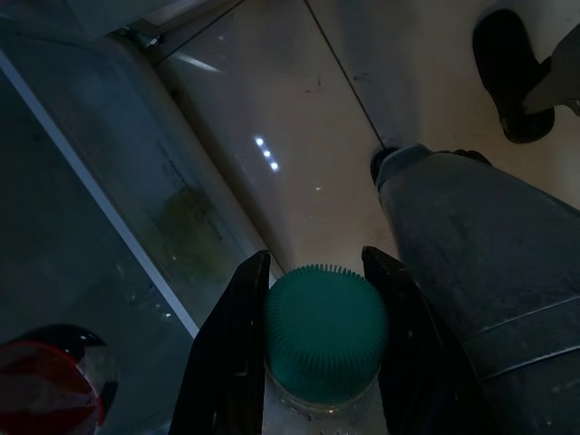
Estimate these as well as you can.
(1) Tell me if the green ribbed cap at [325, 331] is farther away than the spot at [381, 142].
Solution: No
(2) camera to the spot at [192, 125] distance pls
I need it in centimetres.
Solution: About 63.3 cm
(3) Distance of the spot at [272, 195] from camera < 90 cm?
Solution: Yes
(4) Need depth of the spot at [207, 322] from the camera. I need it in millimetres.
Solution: About 79 mm
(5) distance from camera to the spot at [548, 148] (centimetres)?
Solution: About 59.9 cm
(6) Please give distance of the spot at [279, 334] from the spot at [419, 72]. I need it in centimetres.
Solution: About 60.1 cm
